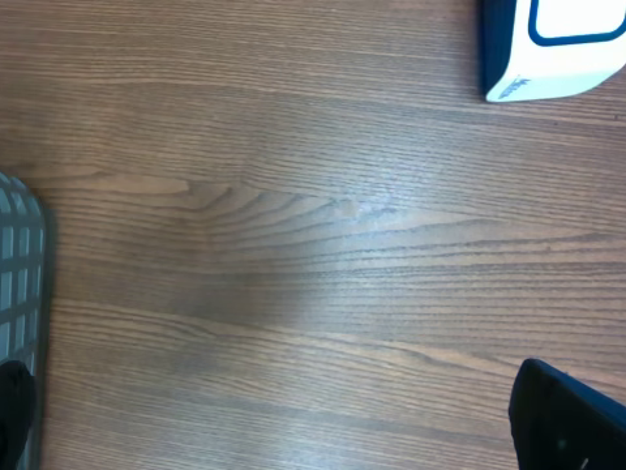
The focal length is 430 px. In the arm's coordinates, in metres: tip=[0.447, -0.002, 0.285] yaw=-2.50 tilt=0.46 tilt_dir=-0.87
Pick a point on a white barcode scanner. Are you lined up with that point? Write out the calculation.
White barcode scanner: at (558, 47)
Going straight down, the gripper lands at: (268, 274)
Offset right in the picture ≈ 0.211 m
Offset up in the picture ≈ 0.174 m
Picture right, in the arm's axes = (cos(yaw), sin(yaw)) = (cos(-2.50), sin(-2.50)) = (-0.801, -0.598)
Picture up, in the arm's axes = (-sin(yaw), cos(yaw)) = (0.598, -0.801)
Move = offset right × picture right + offset up × picture up = 0.211 × (-0.801, -0.598) + 0.174 × (0.598, -0.801) = (-0.065, -0.266) m
Goal = tip + move = (0.447, -0.002) + (-0.065, -0.266) = (0.382, -0.268) m
Length of the move = √((-0.065)² + (-0.266)²) = 0.274 m
Lined up (within 0.02 m)? 0.274 ≥ 0.02, so no
